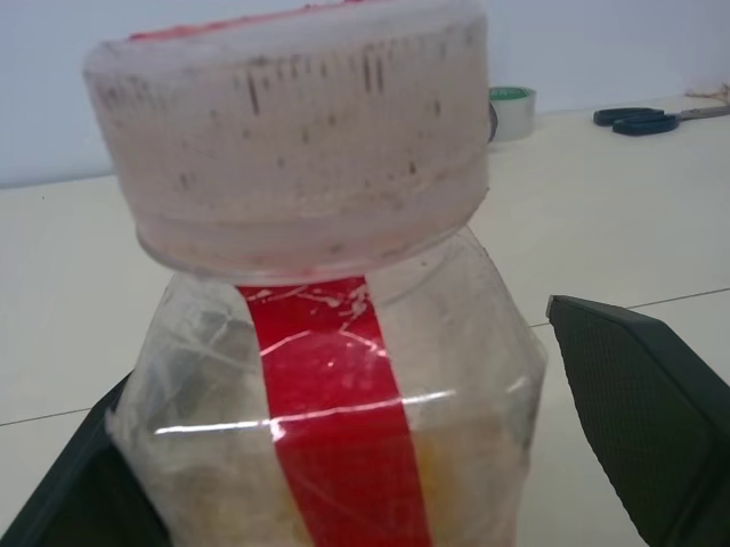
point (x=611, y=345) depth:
7.5 cm
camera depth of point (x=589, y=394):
8.1 cm
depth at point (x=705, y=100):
57.5 cm
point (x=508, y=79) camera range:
53.2 cm
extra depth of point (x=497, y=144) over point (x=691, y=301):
24.2 cm
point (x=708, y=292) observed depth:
24.3 cm
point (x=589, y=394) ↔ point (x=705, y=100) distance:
68.4 cm
